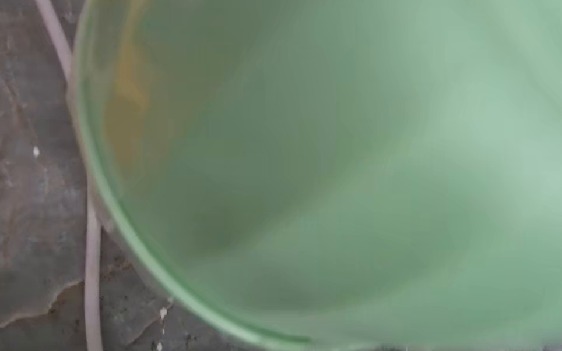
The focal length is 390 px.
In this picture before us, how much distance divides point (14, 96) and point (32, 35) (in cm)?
2.0

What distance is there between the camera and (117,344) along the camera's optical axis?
10.6cm

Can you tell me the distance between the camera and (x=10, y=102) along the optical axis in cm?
11.1

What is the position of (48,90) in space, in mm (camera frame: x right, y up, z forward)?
(-73, 25, 117)

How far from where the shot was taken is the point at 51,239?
4.15 inches

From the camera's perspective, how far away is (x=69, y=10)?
12.7cm

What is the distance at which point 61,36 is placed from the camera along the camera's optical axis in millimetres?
123

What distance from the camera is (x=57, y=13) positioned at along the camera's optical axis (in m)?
0.125

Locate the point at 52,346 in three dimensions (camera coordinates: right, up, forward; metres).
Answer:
(-0.065, -0.045, 0.098)

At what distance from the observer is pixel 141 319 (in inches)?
4.38

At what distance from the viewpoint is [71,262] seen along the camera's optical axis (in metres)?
0.106

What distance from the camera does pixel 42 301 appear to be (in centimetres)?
10.0

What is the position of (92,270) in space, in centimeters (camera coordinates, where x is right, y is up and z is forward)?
(-5.6, -2.6, 10.7)
